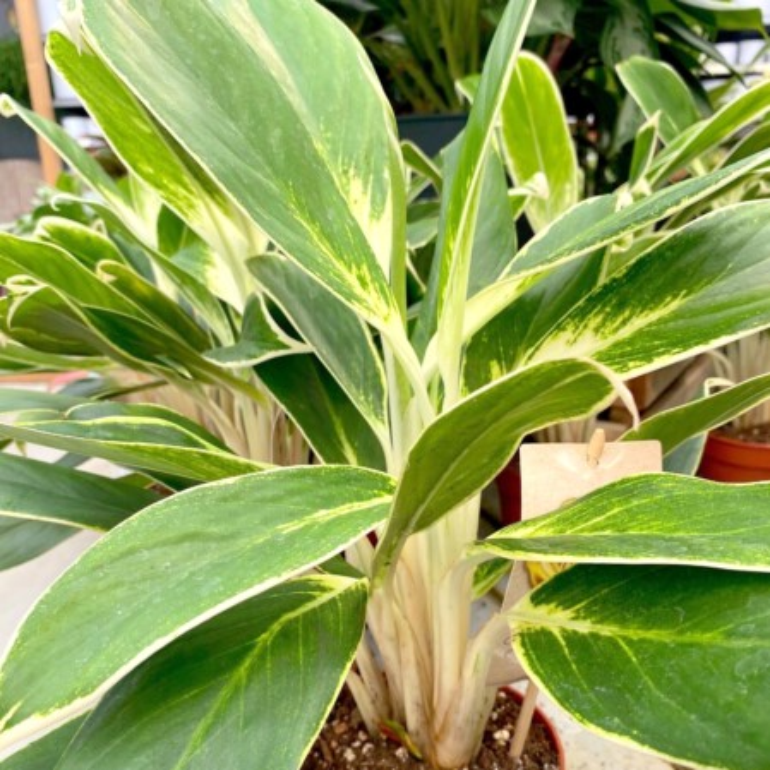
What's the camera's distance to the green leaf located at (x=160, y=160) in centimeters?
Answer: 73cm
